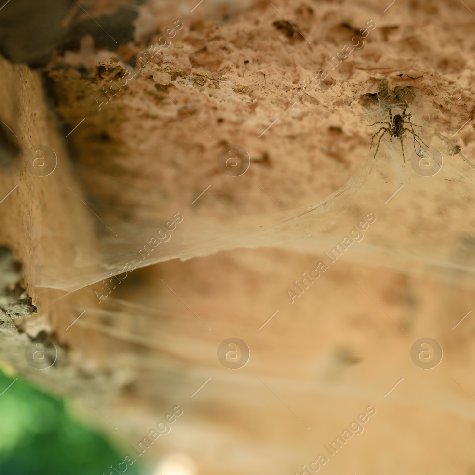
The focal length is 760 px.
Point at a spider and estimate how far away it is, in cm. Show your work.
Location: (398, 132)
Endpoints: (371, 123), (426, 143)
Size in pixels = √((426 - 371)² + (143 - 123)²) = 59 px
Physical size ≈ 2.6 cm
Distance = focal length × physical size / size in pixels = 760 × 2.6 / 59 = 33.5 cm
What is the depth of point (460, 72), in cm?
29.8
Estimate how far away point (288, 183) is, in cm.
38.5
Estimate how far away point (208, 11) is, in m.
0.29
